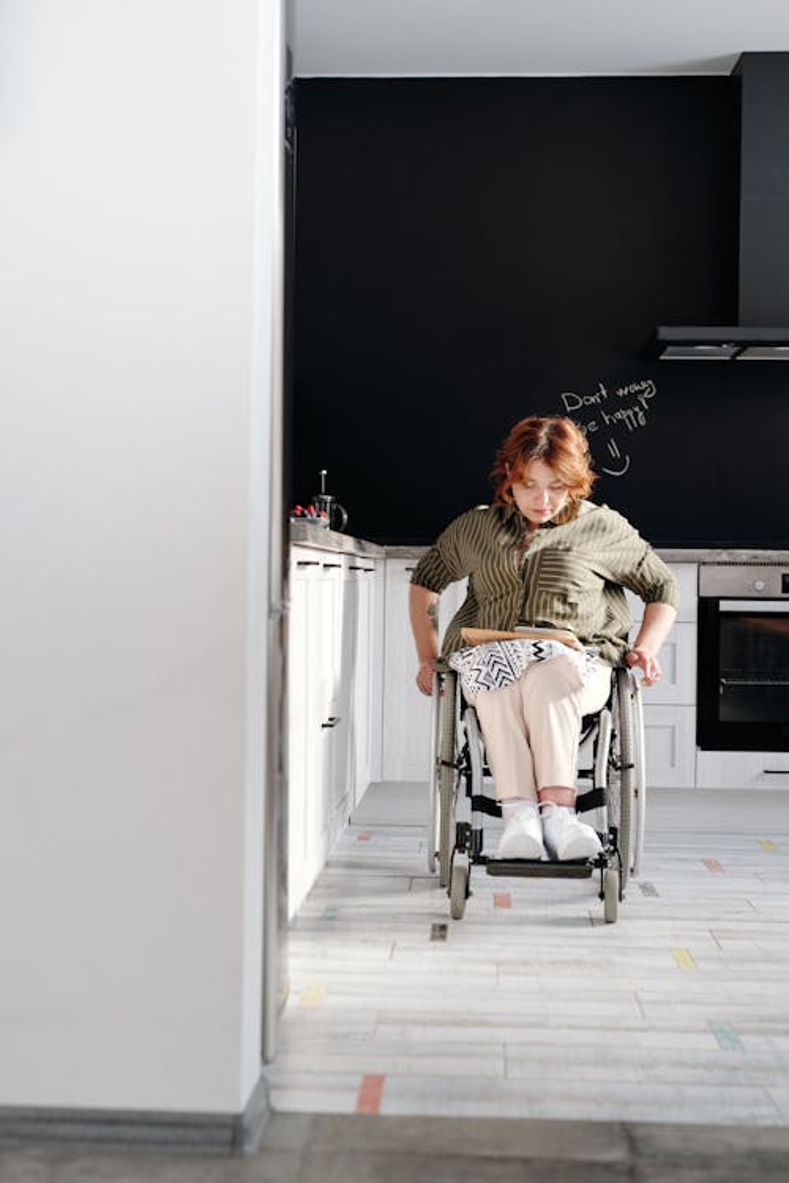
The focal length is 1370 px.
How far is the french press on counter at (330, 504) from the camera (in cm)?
495.5
